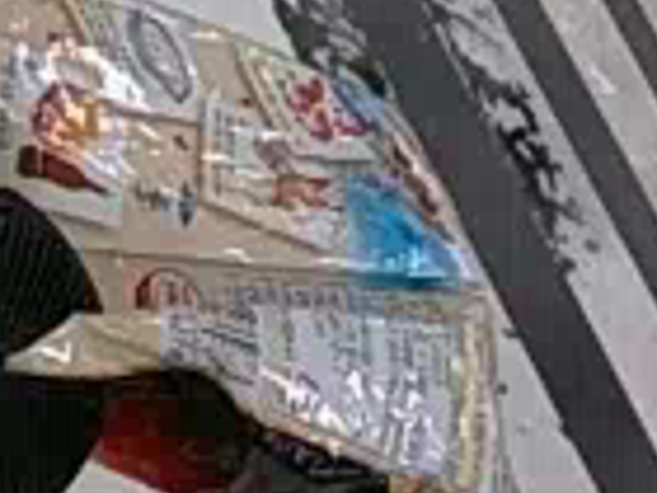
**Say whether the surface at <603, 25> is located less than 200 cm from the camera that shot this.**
No

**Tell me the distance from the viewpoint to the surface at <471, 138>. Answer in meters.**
Around 2.433 m

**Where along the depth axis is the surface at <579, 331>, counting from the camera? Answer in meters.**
Around 2.316 m

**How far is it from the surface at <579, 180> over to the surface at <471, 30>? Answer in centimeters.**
Around 49.0 cm

